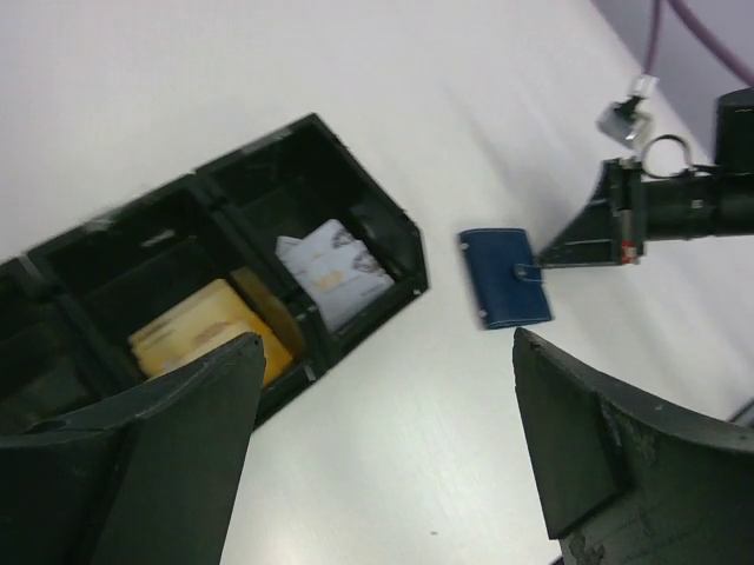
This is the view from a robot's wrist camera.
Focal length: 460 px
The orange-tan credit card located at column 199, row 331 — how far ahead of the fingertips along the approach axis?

12.1 centimetres

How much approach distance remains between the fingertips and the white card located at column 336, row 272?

19.3 centimetres

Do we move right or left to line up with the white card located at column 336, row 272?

left

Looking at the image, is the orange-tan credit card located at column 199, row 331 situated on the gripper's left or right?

left

